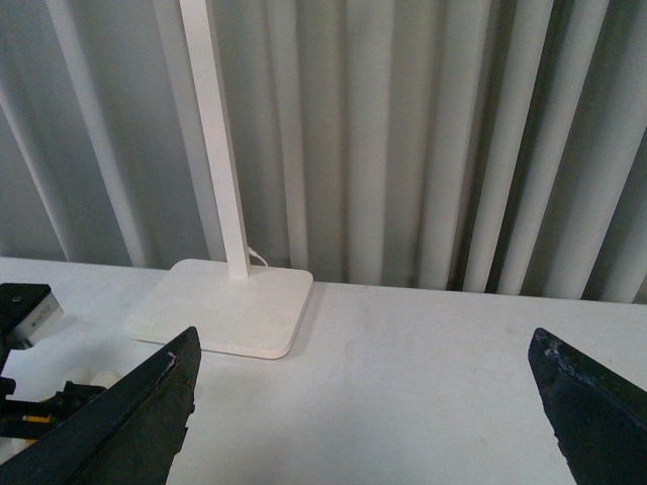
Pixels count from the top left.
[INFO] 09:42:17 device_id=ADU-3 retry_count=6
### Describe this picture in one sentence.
A white stand with a flat base and an upright post sits on a white table in front of a grey curtain, with dark gripper fingers at the lower edges and a black object at the left.

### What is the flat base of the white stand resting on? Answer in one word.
Table

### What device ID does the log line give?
The device ID in the log line is ADU-3.

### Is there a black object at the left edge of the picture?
Yes, there is.

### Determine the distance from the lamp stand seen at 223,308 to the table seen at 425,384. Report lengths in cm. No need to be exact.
26cm

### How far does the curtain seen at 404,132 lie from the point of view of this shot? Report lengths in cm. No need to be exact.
52cm

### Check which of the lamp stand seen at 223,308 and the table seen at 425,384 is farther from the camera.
the lamp stand

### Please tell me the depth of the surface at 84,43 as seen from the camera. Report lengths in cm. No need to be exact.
51cm

